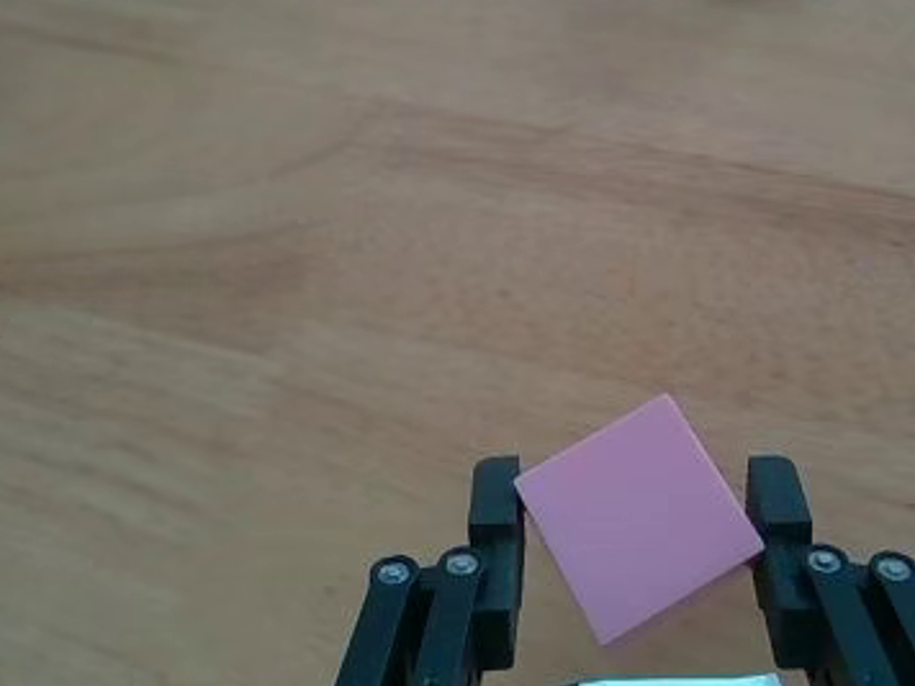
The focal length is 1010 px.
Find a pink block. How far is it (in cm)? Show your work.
Pixel: (641, 522)
Endpoints: (591, 437), (684, 597)
Span in the image = sqrt((684 - 591)^2 + (597 - 437)^2) = 185 px
True span ≈ 3.0 cm
Depth = focal length * true span / span in the image = 1010 * 3.0 / 185 = 16.4 cm
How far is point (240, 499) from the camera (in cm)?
22.2
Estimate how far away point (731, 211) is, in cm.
24.4
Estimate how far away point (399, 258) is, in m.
0.25
